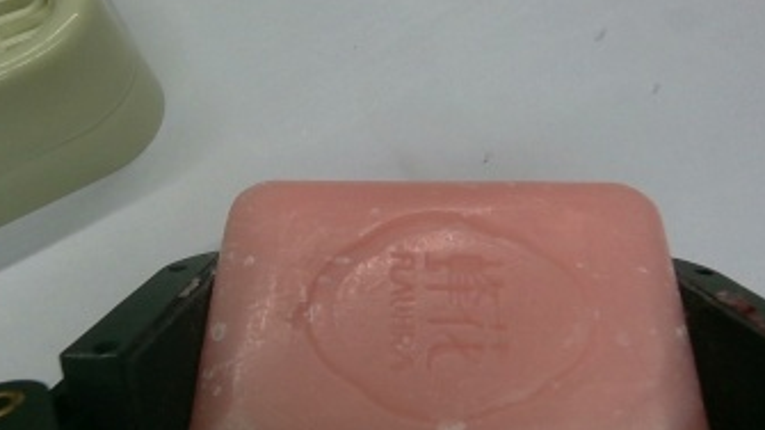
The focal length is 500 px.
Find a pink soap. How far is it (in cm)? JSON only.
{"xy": [446, 362], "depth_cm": 7.0}
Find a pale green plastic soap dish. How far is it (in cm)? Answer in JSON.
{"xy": [30, 97], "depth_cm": 9.8}
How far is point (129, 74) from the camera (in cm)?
11.4
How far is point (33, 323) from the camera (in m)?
0.106
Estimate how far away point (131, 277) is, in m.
0.110
